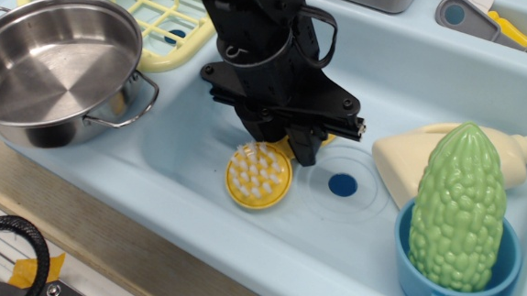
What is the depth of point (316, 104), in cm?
30.6
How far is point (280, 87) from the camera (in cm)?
29.9
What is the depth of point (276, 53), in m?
0.28
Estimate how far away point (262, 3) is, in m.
0.25
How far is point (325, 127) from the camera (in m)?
0.32
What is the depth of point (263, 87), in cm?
30.4
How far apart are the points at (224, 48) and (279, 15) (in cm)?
4.1
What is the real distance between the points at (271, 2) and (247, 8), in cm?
1.1
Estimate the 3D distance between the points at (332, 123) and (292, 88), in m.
0.03
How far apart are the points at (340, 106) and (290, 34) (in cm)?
5.0
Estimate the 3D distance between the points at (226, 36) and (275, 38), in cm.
2.5
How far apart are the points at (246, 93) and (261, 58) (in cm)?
4.9
